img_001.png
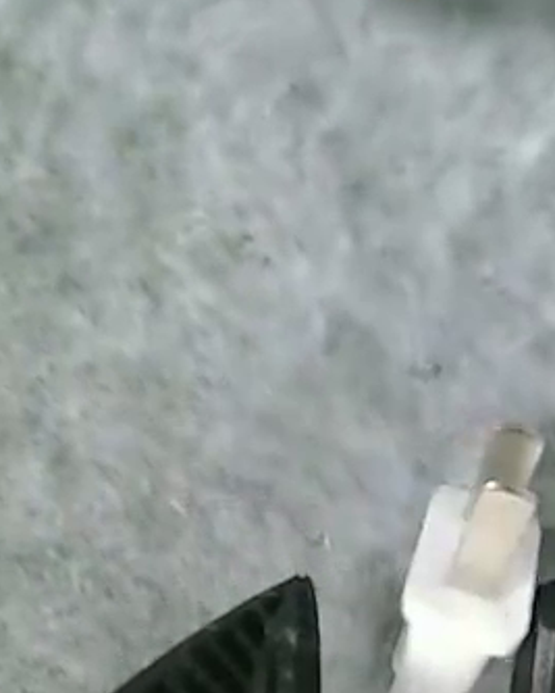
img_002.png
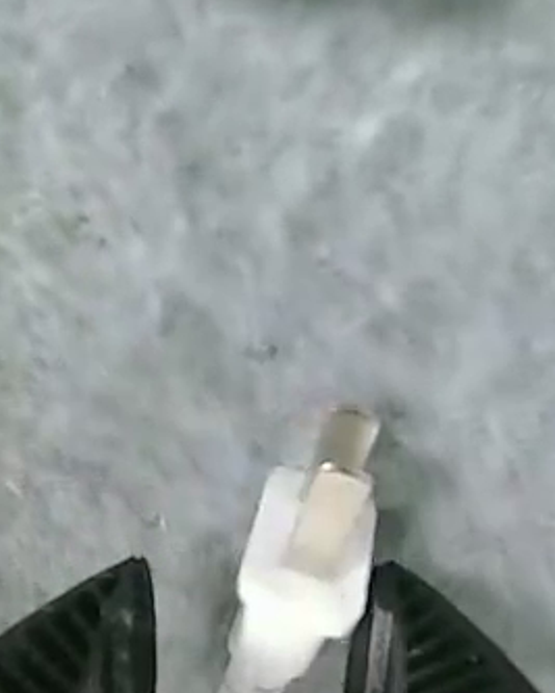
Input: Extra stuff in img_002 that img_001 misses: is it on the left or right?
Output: Right.
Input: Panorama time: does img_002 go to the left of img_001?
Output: No.
